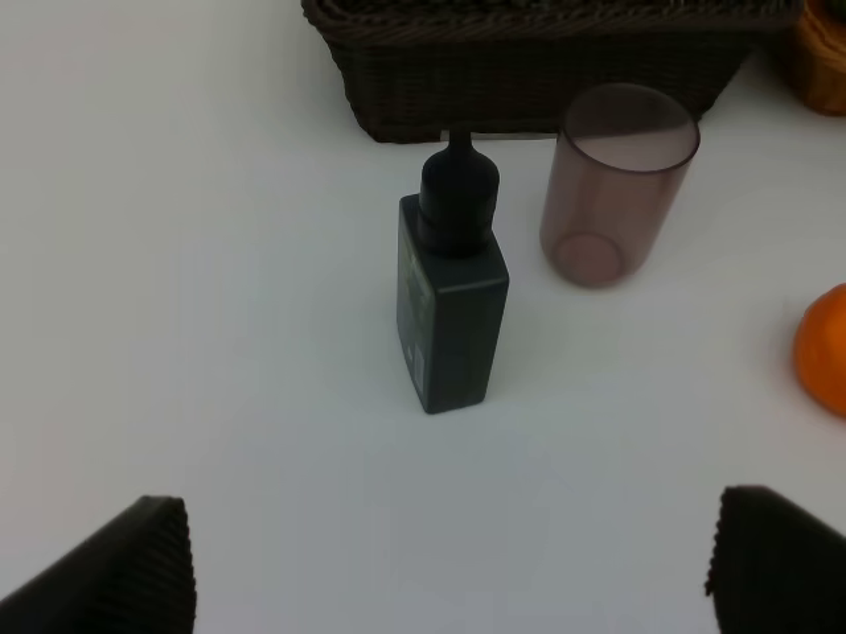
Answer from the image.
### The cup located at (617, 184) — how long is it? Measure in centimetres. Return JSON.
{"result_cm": 11.2}

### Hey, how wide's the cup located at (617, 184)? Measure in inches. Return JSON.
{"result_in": 2.6}

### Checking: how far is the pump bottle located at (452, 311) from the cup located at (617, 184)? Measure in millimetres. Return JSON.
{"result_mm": 112}

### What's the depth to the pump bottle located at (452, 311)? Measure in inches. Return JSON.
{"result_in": 13.5}

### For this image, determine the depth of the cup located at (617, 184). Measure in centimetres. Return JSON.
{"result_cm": 38.9}

